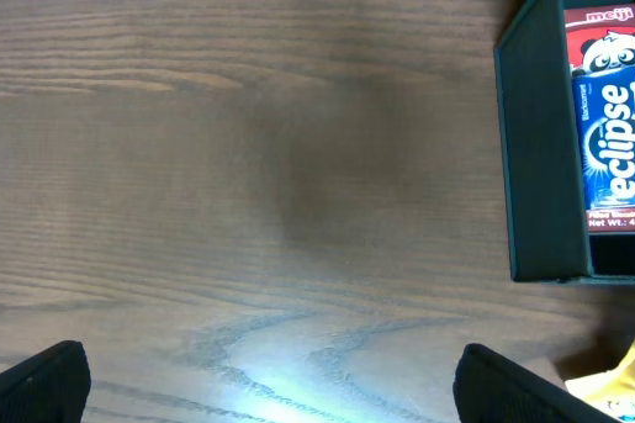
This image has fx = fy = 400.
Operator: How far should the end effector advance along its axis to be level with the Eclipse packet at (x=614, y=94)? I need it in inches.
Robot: 6.1 inches
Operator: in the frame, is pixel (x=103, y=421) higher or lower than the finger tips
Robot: lower
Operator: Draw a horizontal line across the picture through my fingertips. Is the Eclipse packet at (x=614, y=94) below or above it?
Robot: above
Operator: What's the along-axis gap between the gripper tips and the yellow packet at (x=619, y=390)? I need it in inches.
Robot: 4.1 inches
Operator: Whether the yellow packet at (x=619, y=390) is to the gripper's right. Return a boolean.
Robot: true
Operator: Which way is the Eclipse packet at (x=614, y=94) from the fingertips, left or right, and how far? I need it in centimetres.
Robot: right: 18.9 centimetres
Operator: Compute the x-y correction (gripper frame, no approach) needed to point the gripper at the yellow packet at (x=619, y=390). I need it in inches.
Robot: right: 8.6 inches and down: 5.1 inches
